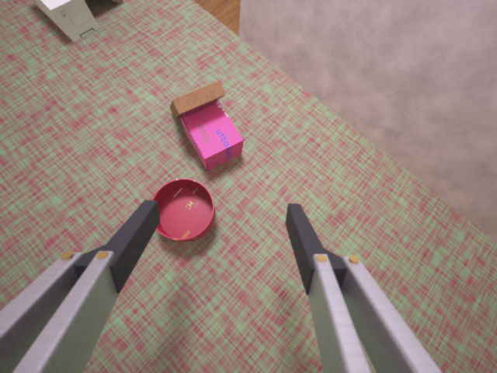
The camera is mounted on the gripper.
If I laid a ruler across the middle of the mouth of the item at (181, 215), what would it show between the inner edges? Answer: around 2.4 inches
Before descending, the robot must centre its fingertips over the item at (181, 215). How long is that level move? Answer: around 1.9 inches
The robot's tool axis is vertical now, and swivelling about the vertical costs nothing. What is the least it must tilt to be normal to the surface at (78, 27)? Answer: around 90°
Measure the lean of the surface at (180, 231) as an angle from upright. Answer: around 90°
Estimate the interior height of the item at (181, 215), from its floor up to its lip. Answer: around 1.1 inches
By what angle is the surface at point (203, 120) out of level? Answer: around 0°
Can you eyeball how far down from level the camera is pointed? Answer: around 72°
